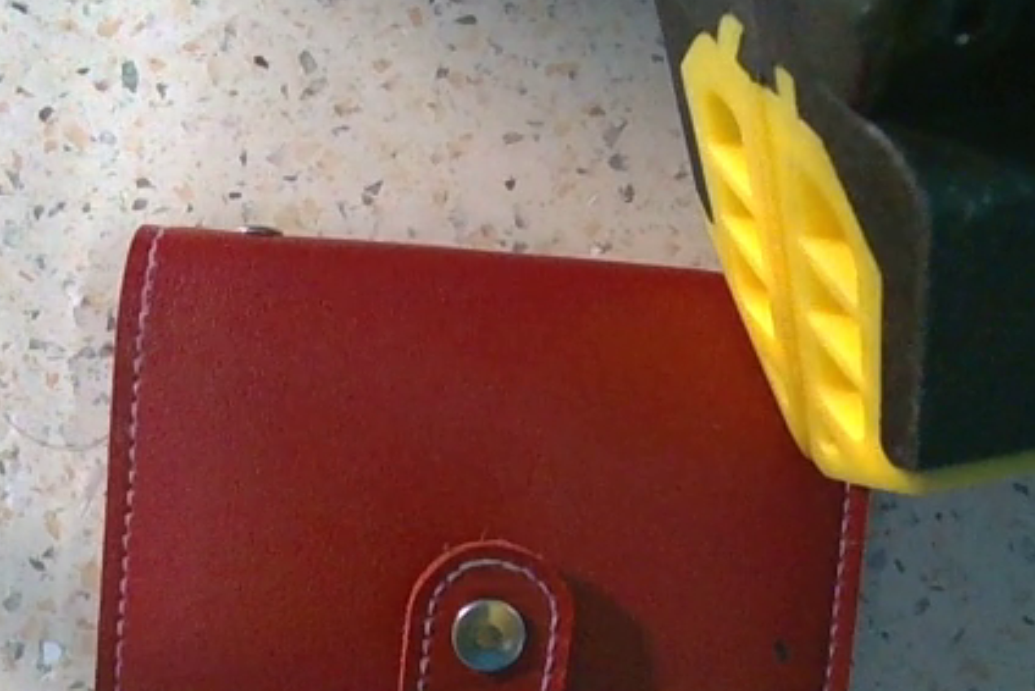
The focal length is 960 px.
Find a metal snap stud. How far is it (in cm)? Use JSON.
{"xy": [489, 628], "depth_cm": 12.4}
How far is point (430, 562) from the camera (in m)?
0.13
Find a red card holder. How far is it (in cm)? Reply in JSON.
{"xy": [467, 501], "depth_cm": 12.8}
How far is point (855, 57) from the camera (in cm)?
6.3
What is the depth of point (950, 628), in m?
0.15
